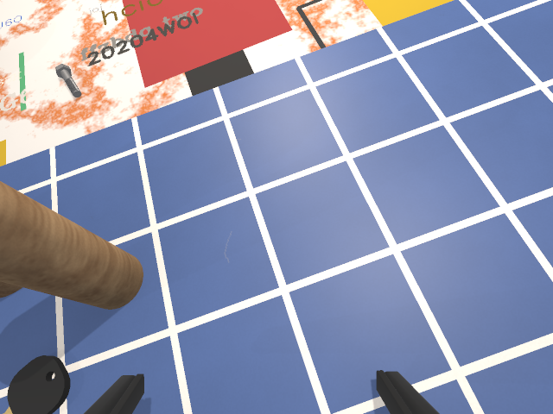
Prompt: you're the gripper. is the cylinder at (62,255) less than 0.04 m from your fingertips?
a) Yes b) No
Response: b

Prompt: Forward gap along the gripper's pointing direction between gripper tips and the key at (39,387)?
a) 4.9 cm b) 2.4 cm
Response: b

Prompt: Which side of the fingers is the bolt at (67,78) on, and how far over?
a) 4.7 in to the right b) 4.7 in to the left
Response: b

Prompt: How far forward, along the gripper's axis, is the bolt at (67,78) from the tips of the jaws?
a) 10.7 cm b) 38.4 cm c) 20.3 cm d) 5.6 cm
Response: a

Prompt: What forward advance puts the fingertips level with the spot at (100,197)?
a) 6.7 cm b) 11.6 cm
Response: a

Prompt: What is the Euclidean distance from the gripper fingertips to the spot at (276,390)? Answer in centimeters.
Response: 1.5 cm

